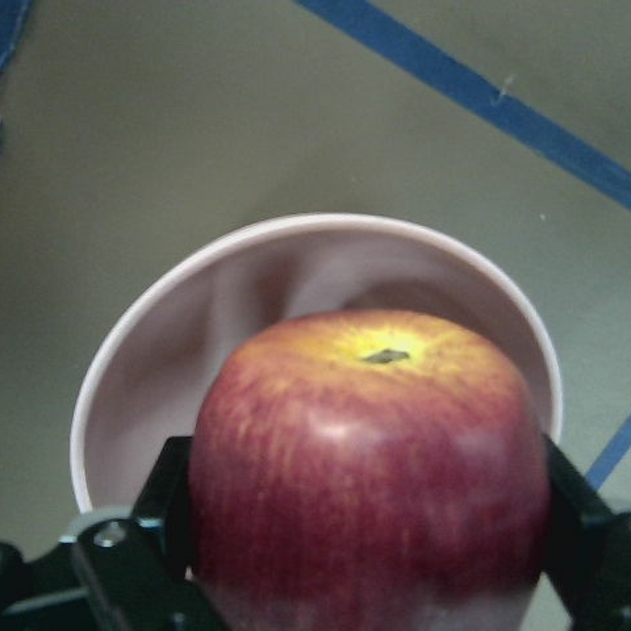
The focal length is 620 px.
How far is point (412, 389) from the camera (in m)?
0.121
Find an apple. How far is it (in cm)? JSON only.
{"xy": [368, 473], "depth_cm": 11.0}
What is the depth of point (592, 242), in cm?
20.0
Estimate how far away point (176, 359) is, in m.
0.185
